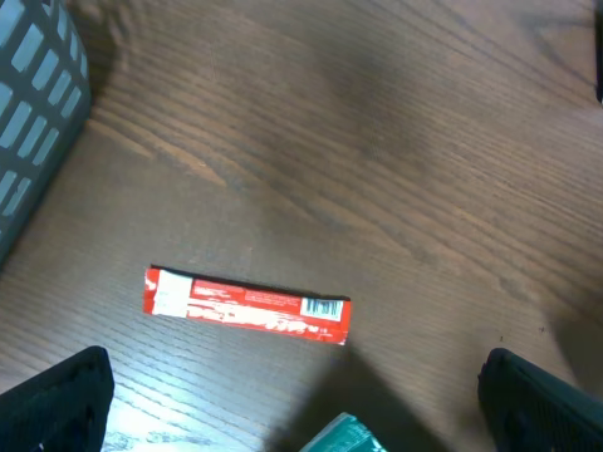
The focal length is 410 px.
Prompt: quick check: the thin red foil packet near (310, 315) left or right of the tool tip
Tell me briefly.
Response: Going by the photo, right.

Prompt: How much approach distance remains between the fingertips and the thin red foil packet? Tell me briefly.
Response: I'd say 18.6 centimetres.

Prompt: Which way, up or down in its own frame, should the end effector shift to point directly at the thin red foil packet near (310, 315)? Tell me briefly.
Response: Move the gripper down.

